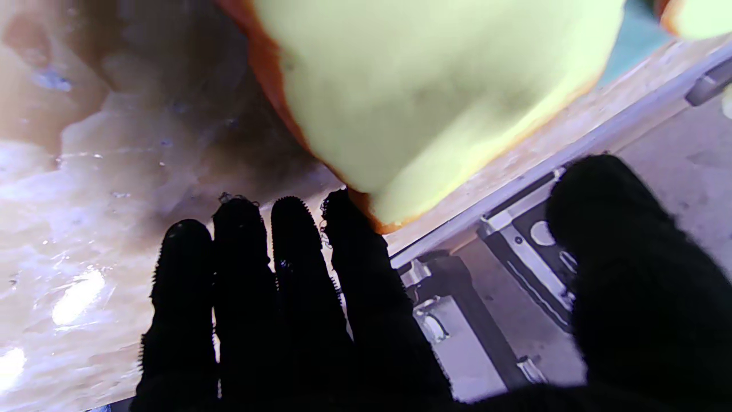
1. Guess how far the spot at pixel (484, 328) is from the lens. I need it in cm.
approximately 26.9 cm
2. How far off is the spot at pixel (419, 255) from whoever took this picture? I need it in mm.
approximately 309 mm
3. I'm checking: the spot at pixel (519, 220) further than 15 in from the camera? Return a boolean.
false
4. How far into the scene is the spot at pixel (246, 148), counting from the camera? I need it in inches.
approximately 4.5 in
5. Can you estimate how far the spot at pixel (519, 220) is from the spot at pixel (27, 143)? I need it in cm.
approximately 30.3 cm
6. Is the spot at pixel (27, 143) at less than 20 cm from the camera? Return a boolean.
true
